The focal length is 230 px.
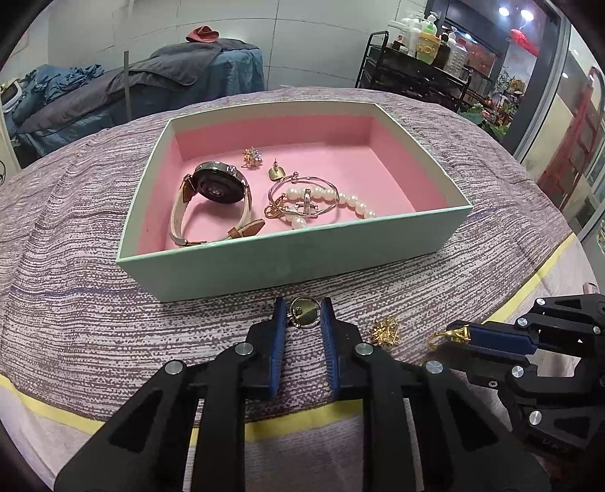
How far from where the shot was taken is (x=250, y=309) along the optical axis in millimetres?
123

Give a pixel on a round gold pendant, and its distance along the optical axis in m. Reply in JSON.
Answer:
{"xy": [304, 316], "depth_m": 0.122}

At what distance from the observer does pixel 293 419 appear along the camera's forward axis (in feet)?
0.291

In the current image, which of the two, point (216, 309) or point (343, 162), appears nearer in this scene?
point (216, 309)

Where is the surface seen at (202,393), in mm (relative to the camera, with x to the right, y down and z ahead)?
(-34, 51, 63)

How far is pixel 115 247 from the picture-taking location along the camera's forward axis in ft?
0.434

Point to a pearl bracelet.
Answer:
(325, 197)

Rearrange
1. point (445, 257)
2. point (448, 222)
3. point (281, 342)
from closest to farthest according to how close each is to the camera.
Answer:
point (281, 342)
point (448, 222)
point (445, 257)

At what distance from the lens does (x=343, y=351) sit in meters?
0.082

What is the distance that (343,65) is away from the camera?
0.940 meters

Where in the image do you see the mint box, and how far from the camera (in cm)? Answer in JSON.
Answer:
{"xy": [295, 261], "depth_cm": 11.2}

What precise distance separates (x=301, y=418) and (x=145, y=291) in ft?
0.380

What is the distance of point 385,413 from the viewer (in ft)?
0.160

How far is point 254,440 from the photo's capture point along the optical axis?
0.080 metres

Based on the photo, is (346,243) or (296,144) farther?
(296,144)

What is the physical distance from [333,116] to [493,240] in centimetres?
19.2

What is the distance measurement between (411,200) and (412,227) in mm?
76

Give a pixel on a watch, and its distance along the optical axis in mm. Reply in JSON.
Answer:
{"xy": [219, 186], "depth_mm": 143}

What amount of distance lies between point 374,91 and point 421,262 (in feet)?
1.259

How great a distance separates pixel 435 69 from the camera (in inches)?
20.60

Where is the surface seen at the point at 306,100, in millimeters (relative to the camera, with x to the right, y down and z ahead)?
(4, -128, 179)
